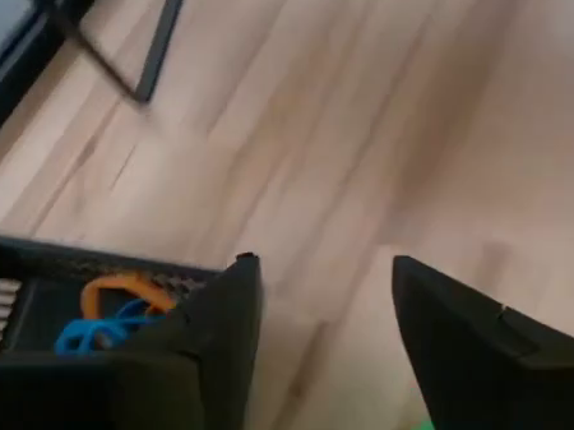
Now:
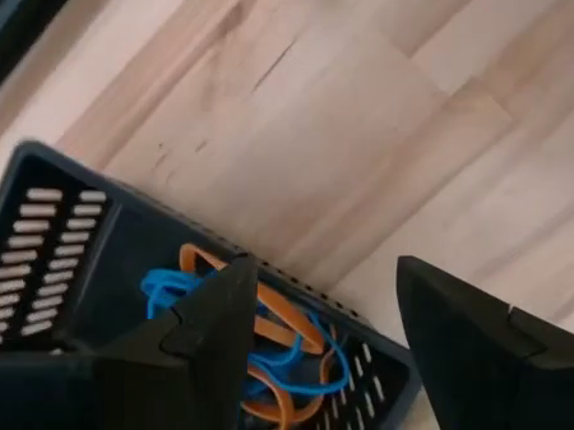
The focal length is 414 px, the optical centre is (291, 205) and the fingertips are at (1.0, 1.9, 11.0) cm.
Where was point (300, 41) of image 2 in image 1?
[137, 150]
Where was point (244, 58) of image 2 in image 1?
[98, 173]
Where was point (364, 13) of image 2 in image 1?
[172, 122]
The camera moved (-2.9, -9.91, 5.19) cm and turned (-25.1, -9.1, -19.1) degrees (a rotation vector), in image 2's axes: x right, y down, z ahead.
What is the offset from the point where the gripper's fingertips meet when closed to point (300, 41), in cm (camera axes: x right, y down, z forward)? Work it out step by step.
Match in image 1: (137, 150)
Lens distortion: small
Corrected for the turn = (137, 150) rotated by (25.1, 9.1, 19.1) degrees = (249, -97)
Disparity in y = -97 − 41 = -138 px
Pixels from centre = -97 − 205 = -302 px
Depth = (focal length × move down − pixels from centre × move ahead) ÷ disparity = (414 × (-9.91) − (-302) × 5.19) ÷ (-138) = (-4102.74 − (-1567.38)) ÷ (-138) = -2535.36 ÷ (-138) = 18.4 cm
Right of the camera = (x − centre x) × depth ÷ focal length = (300 − 291) × 18.4 ÷ 414 = 0.4 cm
Down from the camera = (y − centre y) × depth ÷ focal length = (41 − 205) × 18.4 ÷ 414 = -7.3 cm
From the fingertips = (right, down, depth) − fingertips = (0.4, -7.3, 18.4) − (1.0, 1.9, 11.0) = (-0.6, -9.2, 7.4) cm
Would closing now pinch that exact spot? no
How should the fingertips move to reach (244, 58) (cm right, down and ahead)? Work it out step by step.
Match in image 1: (98, 173)
Lens distortion: small
Corrected for the turn = (98, 173) rotated by (25.1, 9.1, 19.1) degrees = (202, -80)
Disparity in y = -80 − 58 = -138 px
Pixels from centre = -80 − 205 = -285 px
Depth = (focal length × move down − pixels from centre × move ahead) ÷ disparity = (414 × (-9.91) − (-285) × 5.19) ÷ (-138) = (-4102.74 − (-1479.15)) ÷ (-138) = -2623.59 ÷ (-138) = 19.0 cm
Right of the camera = (x − centre x) × depth ÷ focal length = (244 − 291) × 19.0 ÷ 414 = -2.2 cm
Down from the camera = (y − centre y) × depth ÷ focal length = (58 − 205) × 19.0 ÷ 414 = -6.7 cm
From the fingertips = (right, down, depth) − fingertips = (-2.2, -6.7, 19.0) − (1.0, 1.9, 11.0) = (-3.2, -8.6, 8.0) cm
Would closing now pinch that exact spot? no
